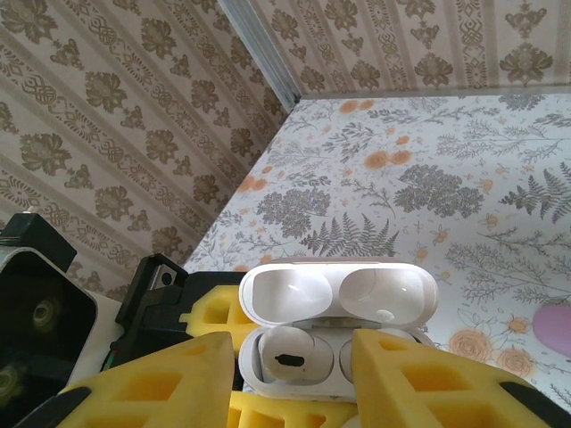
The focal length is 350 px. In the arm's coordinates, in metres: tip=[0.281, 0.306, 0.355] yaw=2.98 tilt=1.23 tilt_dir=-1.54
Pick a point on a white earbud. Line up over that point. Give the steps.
White earbud: pixel (294, 356)
Going straight down, the gripper lands at: (305, 355)
Offset right in the picture ~ -0.003 m
Offset up in the picture ~ 0.001 m
Picture right, in the arm's axes = (cos(yaw), sin(yaw)) = (cos(2.98), sin(2.98)) = (-0.987, 0.161)
Picture up, in the arm's axes = (-sin(yaw), cos(yaw)) = (-0.161, -0.987)
Move = offset right * picture right + offset up * picture up = -0.003 * (-0.987, 0.161) + 0.001 * (-0.161, -0.987) = (0.003, -0.001) m
New position = tip + move = (0.281, 0.306) + (0.003, -0.001) = (0.284, 0.305) m
Distance to move = sqrt(0.003**2 + (-0.001)**2) = 0.003 m
Lined up before the move (within 0.02 m)? 0.003 < 0.02, so yes
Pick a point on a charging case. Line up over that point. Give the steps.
Charging case: pixel (327, 298)
Going straight down, the gripper lands at: (305, 355)
Offset right in the picture ~ 0.010 m
Offset up in the picture ~ 0.015 m
Picture right, in the arm's axes = (cos(yaw), sin(yaw)) = (cos(2.98), sin(2.98)) = (-0.987, 0.161)
Picture up, in the arm's axes = (-sin(yaw), cos(yaw)) = (-0.161, -0.987)
Move = offset right * picture right + offset up * picture up = 0.010 * (-0.987, 0.161) + 0.015 * (-0.161, -0.987) = (-0.012, -0.013) m
New position = tip + move = (0.281, 0.306) + (-0.012, -0.013) = (0.269, 0.293) m
Distance to move = sqrt((-0.012)**2 + (-0.013)**2) = 0.018 m
Lined up before the move (within 0.02 m)? 0.018 < 0.02, so yes
